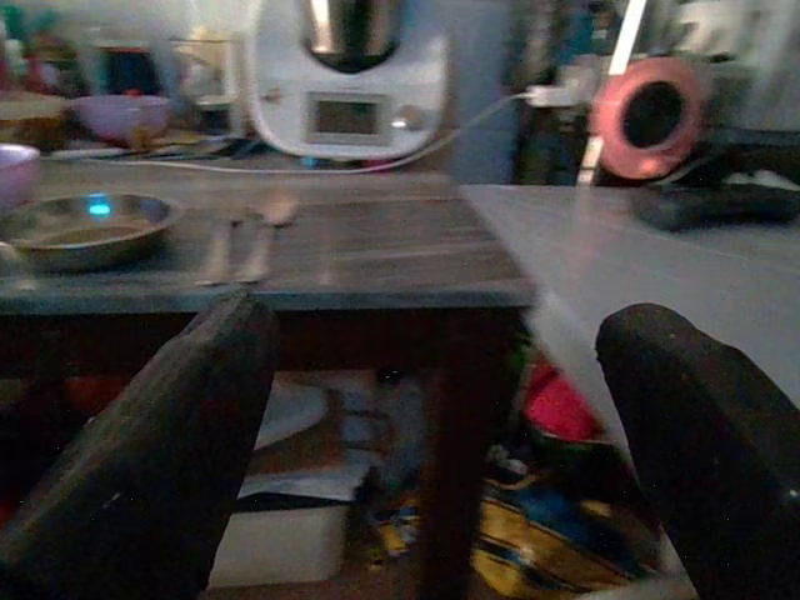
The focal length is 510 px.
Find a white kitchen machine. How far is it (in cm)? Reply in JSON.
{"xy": [351, 88], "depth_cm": 76.4}
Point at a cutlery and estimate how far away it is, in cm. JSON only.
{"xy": [259, 256], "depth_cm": 44.7}
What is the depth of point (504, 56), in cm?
102.8
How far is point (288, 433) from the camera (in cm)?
82.1
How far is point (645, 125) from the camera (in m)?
0.698
